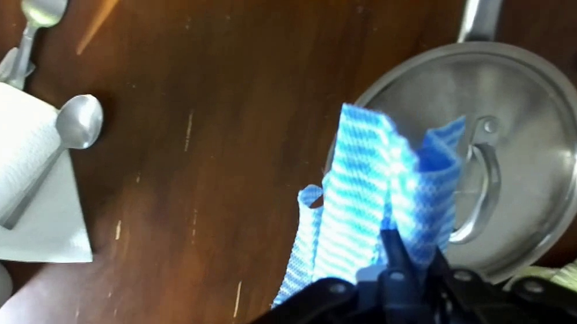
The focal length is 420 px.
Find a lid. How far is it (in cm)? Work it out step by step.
Pixel: (540, 156)
Endpoints: (436, 48), (554, 244)
Span in pixels = √((554 − 436)² + (244 − 48)²) = 229 px
Actual span ≈ 16.5 cm
Depth = focal length × actual span ÷ span in pixels = 420 × 16.5 ÷ 229 = 30.3 cm
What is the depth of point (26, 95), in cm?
33.8
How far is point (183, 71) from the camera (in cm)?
34.4
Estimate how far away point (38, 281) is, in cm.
41.4
